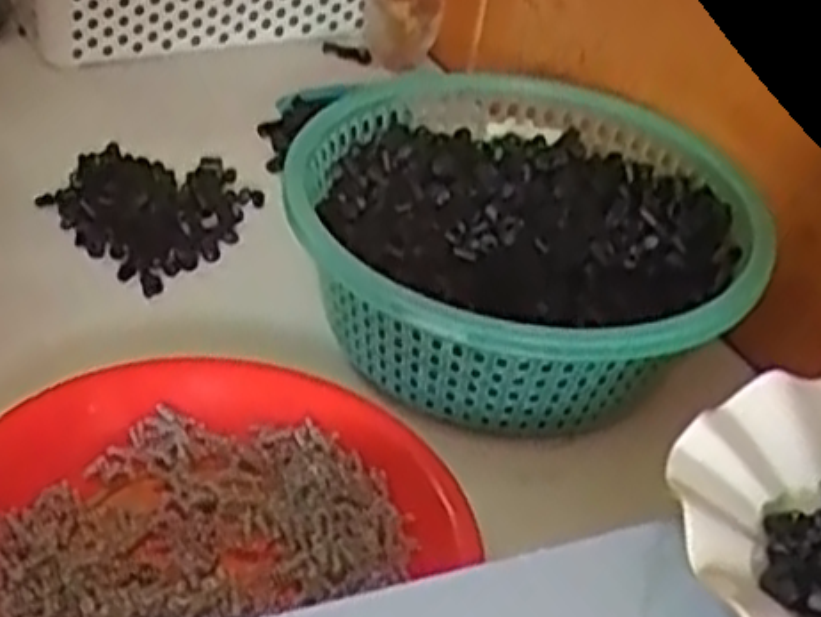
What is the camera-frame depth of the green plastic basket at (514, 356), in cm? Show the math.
Edges: (290, 230), (775, 230)
Real size across the view ≈ 25.7 cm
Apparent size = 775 - 290 = 485 px
Focal length ≈ 1210 px
Distance = focal length · real size / apparent size = 1210 · 25.7 / 485 = 64.1 cm
